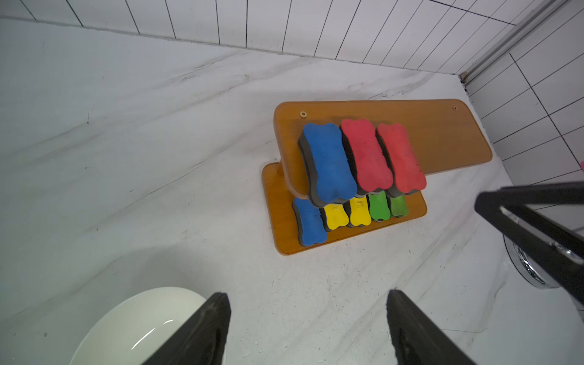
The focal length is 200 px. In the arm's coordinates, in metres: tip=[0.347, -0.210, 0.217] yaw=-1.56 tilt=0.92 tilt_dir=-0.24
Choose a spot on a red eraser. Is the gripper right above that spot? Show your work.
Red eraser: at (408, 175)
Spot straight below the gripper: (255, 285)
Offset right in the picture ~ 0.116 m
Offset up in the picture ~ 0.092 m
Picture right, in the arm's axes = (cos(yaw), sin(yaw)) = (cos(-1.56), sin(-1.56)) = (0.011, -1.000)
Picture up, in the arm's axes = (-sin(yaw), cos(yaw)) = (1.000, 0.011)
Move = offset right * picture right + offset up * picture up = 0.116 * (0.011, -1.000) + 0.092 * (1.000, 0.011) = (0.093, -0.115) m
Goal = tip + move = (0.347, -0.210) + (0.093, -0.115) = (0.440, -0.325) m
Length of the move = sqrt(0.093**2 + (-0.115)**2) = 0.148 m
Lined up (within 0.02 m)? 0.148 >= 0.02, so no
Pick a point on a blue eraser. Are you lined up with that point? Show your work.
Blue eraser: at (311, 226)
Spot straight below the gripper: (255, 285)
Offset right in the picture ~ 0.068 m
Offset up in the picture ~ 0.071 m
Picture right, in the arm's axes = (cos(yaw), sin(yaw)) = (cos(-1.56), sin(-1.56)) = (0.011, -1.000)
Picture up, in the arm's axes = (-sin(yaw), cos(yaw)) = (1.000, 0.011)
Move = offset right * picture right + offset up * picture up = 0.068 * (0.011, -1.000) + 0.071 * (1.000, 0.011) = (0.072, -0.067) m
Goal = tip + move = (0.347, -0.210) + (0.072, -0.067) = (0.419, -0.277) m
Length of the move = sqrt(0.072**2 + (-0.067)**2) = 0.098 m
Lined up (within 0.02 m)? 0.098 >= 0.02, so no
